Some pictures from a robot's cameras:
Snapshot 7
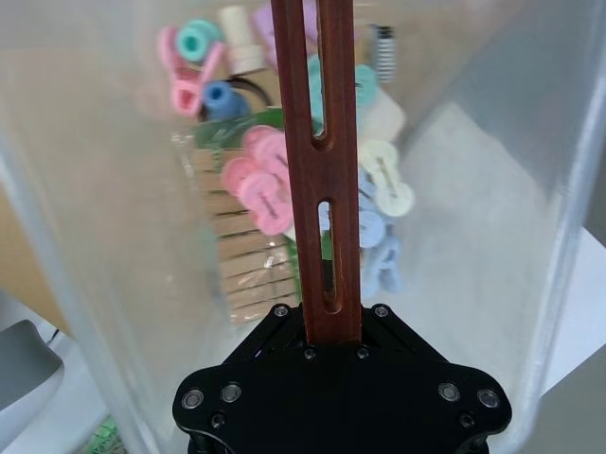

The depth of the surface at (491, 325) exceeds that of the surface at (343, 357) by 0.294 m.
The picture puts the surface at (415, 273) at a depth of 0.401 m.
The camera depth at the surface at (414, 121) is 0.363 m.
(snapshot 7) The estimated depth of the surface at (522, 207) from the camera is 0.366 m.
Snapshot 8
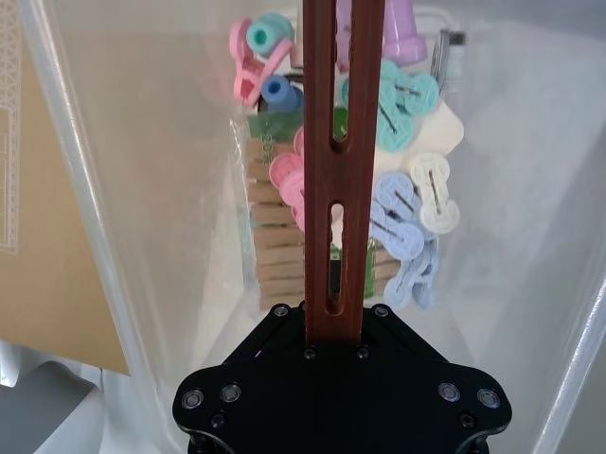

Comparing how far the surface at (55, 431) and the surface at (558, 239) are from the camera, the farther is the surface at (55, 431).
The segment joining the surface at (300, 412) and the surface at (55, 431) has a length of 0.516 m.
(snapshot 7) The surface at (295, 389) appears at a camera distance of 0.111 m.
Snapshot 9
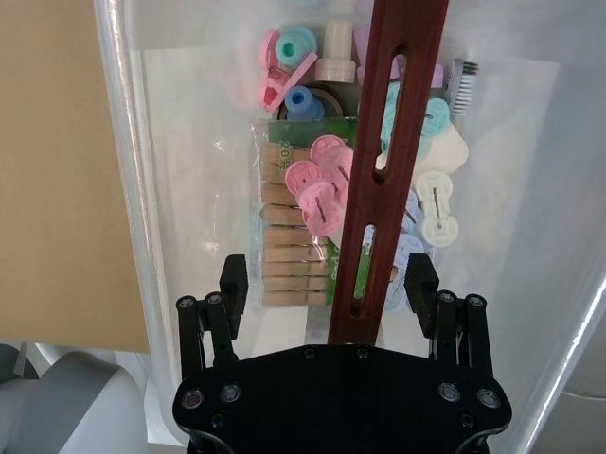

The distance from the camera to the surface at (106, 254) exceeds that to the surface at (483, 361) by 0.273 m.
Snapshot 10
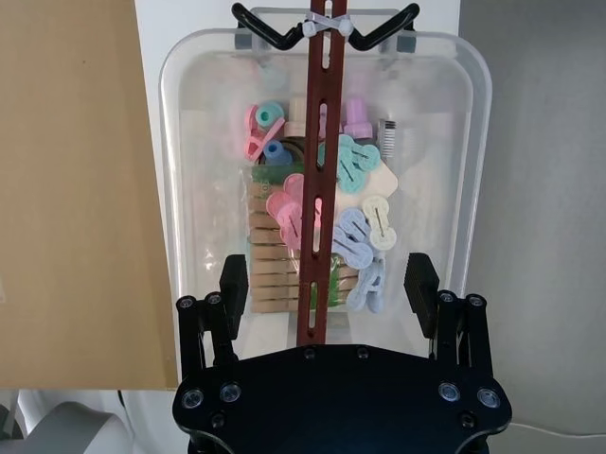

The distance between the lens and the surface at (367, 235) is 0.364 m.
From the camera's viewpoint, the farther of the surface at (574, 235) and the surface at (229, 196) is the surface at (574, 235).
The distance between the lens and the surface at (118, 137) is 0.417 m.
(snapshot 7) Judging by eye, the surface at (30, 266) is 0.432 m from the camera.
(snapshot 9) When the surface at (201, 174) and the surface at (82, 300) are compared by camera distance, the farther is the surface at (82, 300).
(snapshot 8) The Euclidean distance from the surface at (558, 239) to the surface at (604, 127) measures 0.103 m.
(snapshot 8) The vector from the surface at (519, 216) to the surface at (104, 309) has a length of 0.473 m.
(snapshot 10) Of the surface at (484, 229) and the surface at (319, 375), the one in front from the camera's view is the surface at (319, 375).
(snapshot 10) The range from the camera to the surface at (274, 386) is 0.112 m.
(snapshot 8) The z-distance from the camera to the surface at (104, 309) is 0.453 m.
